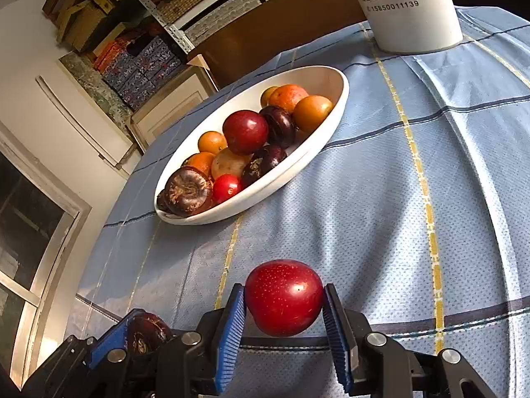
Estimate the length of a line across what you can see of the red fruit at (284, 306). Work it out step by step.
Physical size: about 3.7 cm
Endpoints: (284, 259), (284, 337)
Size in the image = 337 - 259 = 78 px
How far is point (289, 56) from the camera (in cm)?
46.7
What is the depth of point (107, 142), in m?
1.194
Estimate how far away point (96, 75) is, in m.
1.067
